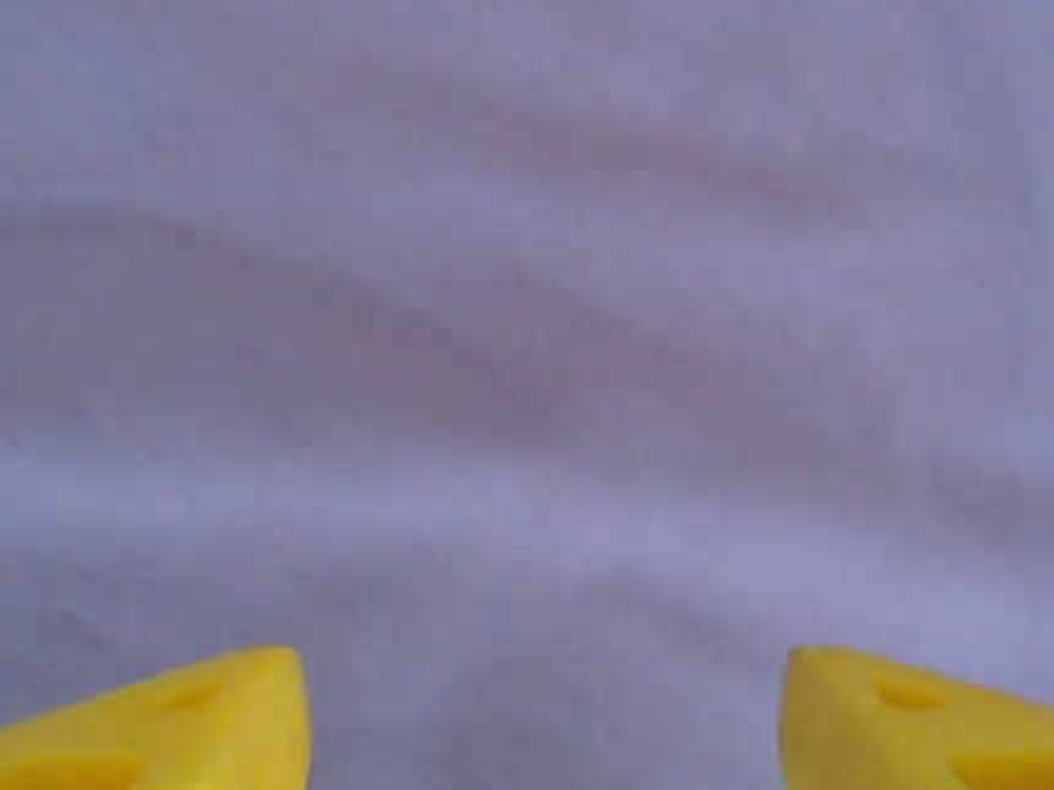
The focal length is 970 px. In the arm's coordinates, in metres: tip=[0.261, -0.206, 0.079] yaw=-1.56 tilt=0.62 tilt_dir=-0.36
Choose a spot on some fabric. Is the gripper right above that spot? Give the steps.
Fabric: at (536, 230)
Going straight down, the gripper lands at: (444, 602)
Gap right in the image ≈ 0.015 m
Gap up in the image ≈ 0.060 m
Image right, in the arm's axes = (cos(yaw), sin(yaw)) = (cos(-1.56), sin(-1.56)) = (0.011, -1.000)
Image up, in the arm's axes = (-sin(yaw), cos(yaw)) = (1.000, 0.011)
Move = gap right * image right + gap up * image up = 0.015 * (0.011, -1.000) + 0.060 * (1.000, 0.011) = (0.060, -0.014) m
Target = tip + move = (0.261, -0.206) + (0.060, -0.014) = (0.321, -0.220) m
Length of the move = sqrt(0.060^2 + (-0.014)^2) = 0.062 m
Lined up (within 0.02 m)? 0.062 >= 0.02, so no
